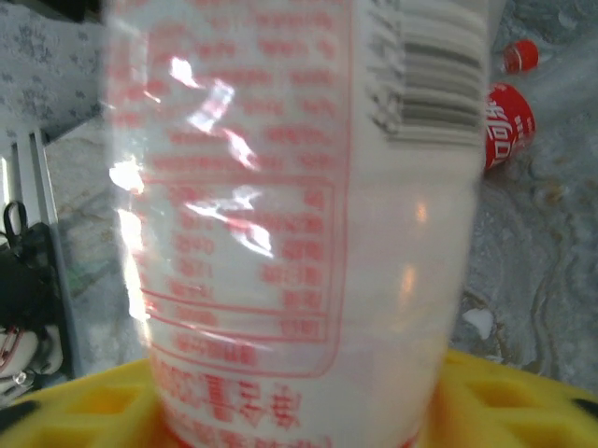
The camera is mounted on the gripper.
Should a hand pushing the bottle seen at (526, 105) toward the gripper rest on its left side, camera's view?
No.
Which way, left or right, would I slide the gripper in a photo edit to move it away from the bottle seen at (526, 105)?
Left.
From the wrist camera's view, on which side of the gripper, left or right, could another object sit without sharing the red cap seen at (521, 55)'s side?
Left.
